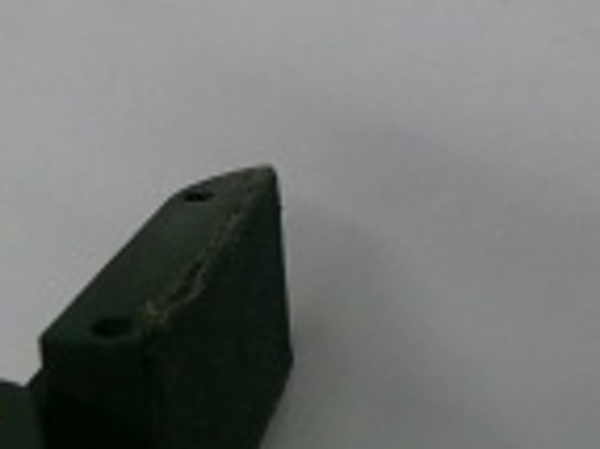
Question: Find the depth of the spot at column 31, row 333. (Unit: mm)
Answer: Approx. 115 millimetres

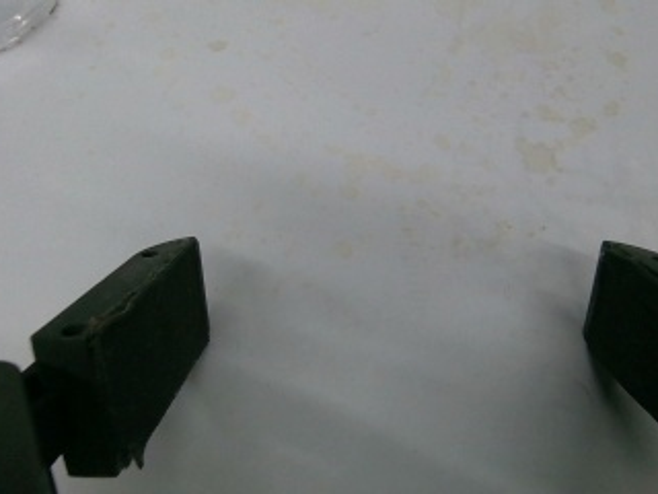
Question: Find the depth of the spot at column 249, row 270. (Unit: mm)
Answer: Approx. 108 millimetres

